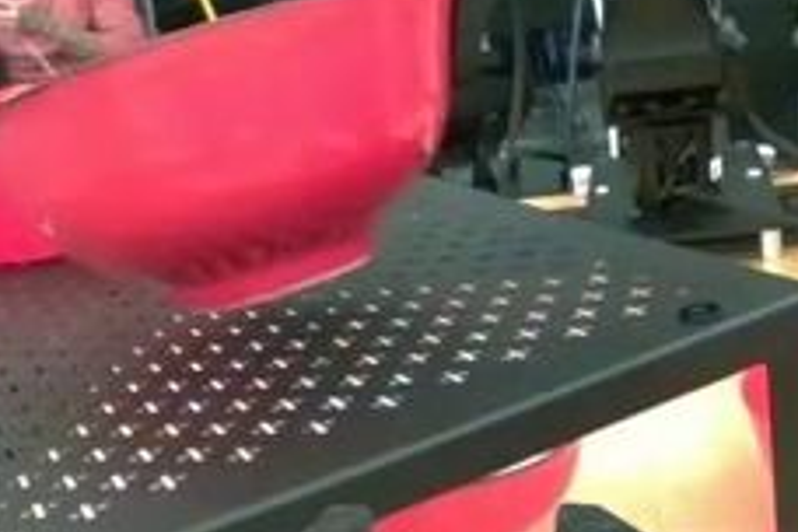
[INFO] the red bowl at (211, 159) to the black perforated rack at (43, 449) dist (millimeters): 73
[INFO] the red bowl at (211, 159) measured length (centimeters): 9.3
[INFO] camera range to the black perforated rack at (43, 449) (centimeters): 24.3
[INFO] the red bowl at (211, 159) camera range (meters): 0.224
